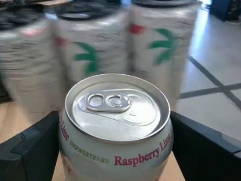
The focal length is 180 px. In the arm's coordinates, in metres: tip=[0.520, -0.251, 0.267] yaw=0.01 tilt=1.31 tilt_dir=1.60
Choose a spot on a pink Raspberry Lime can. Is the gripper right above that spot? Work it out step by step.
Pink Raspberry Lime can: pixel (116, 130)
Spot straight below the gripper: (119, 121)
Error right in the image ≈ -0.002 m
Error up in the image ≈ -0.024 m
Image right, in the arm's axes = (cos(yaw), sin(yaw)) = (cos(0.01), sin(0.01)) = (1.000, 0.010)
Image up, in the arm's axes = (-sin(yaw), cos(yaw)) = (-0.010, 1.000)
Move = error right * image right + error up * image up = -0.002 * (1.000, 0.010) + (-0.024) * (-0.010, 1.000) = (-0.002, -0.024) m
Goal = tip + move = (0.520, -0.251) + (-0.002, -0.024) = (0.518, -0.275) m
Distance to move = sqrt((-0.002)^2 + (-0.024)^2) = 0.024 m
Lined up (within 0.02 m)? 0.024 >= 0.02, so no
